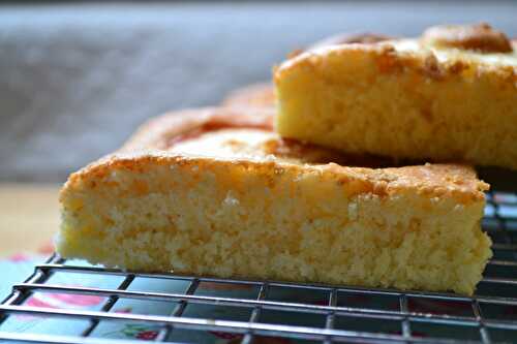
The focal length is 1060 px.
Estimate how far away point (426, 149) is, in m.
0.27
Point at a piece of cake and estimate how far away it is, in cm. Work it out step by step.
Location: (272, 208)
Edge pixels: (64, 189), (486, 236)
Size in pixels = sqrt((486 - 64)^2 + (236 - 189)^2) = 425 px
Real size: about 9.3 cm
Depth = focal length * real size / size in pixels = 1060 * 9.3 / 425 = 23.2 cm
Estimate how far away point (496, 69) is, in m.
0.25
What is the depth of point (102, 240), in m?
0.24
